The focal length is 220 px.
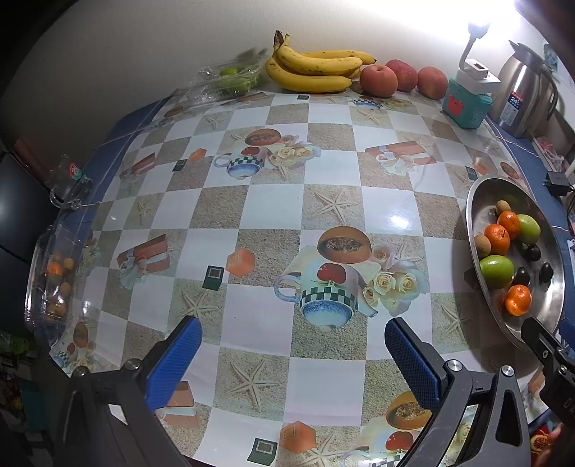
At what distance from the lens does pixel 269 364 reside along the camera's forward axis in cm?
17.8

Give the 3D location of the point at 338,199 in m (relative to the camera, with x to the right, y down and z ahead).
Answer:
(0.053, -0.059, 0.237)

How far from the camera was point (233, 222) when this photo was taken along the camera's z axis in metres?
0.240

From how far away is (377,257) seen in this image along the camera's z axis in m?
0.208

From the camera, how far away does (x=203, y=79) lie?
1.258ft

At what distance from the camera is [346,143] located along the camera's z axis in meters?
0.272

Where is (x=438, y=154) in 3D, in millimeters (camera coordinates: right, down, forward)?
(219, -146, 251)

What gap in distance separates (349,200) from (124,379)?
0.244 m

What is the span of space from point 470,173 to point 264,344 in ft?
1.174

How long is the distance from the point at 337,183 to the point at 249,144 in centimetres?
14.4

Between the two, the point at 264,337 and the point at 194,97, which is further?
the point at 194,97

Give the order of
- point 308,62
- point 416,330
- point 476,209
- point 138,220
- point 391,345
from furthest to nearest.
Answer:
point 308,62, point 138,220, point 476,209, point 416,330, point 391,345

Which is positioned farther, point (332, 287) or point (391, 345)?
point (332, 287)

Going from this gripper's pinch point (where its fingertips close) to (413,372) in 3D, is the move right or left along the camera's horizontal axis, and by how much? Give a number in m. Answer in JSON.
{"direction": "right", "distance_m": 0.052}

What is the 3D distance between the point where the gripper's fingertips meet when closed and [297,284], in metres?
0.075

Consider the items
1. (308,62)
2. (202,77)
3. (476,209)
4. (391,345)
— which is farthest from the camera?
(202,77)

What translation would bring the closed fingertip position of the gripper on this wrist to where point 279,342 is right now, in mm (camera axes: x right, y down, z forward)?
(-10, 45, 55)

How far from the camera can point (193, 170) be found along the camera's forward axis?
28.6cm

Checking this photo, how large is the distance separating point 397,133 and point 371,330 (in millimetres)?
282

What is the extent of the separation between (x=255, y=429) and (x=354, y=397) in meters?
0.093

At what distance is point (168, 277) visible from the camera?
0.223 meters

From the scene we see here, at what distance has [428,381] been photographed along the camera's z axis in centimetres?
6.0

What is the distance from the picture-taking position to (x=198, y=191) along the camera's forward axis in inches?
10.53

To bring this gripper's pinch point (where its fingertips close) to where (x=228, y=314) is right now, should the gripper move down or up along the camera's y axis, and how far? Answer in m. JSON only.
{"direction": "down", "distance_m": 0.024}

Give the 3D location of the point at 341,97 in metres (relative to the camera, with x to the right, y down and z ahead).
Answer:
(0.091, -0.283, 0.322)

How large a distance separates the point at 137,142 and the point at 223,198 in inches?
12.61

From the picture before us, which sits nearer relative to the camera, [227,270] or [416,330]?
[416,330]
